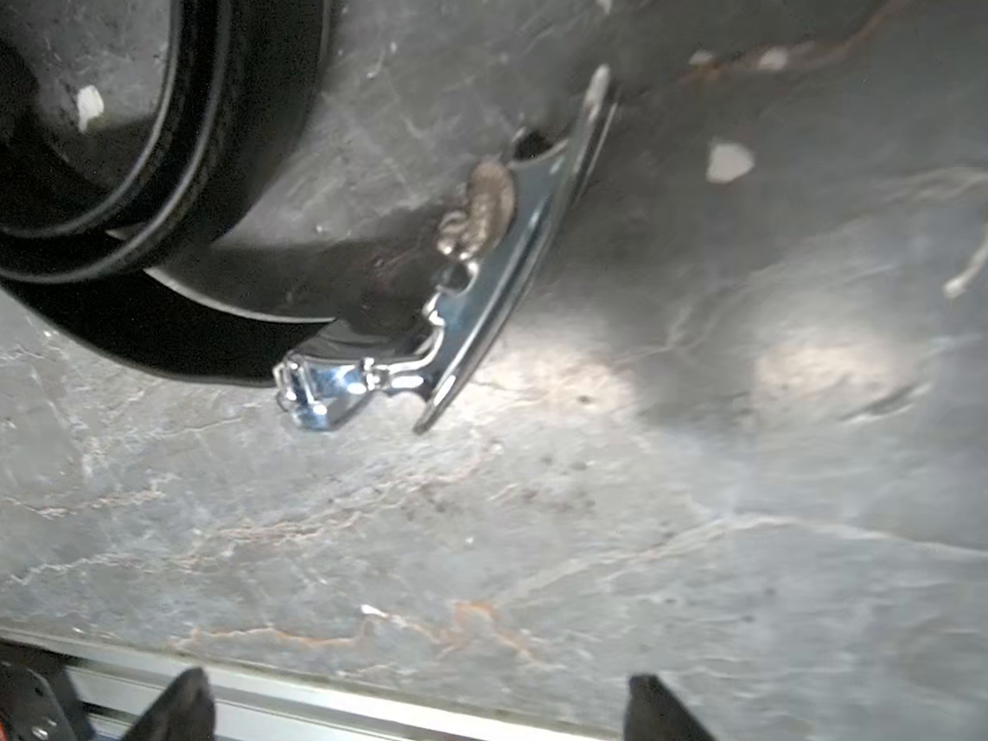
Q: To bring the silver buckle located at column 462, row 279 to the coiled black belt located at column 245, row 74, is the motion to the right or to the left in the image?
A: left
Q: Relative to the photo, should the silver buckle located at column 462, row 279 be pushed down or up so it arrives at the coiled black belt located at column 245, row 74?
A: up
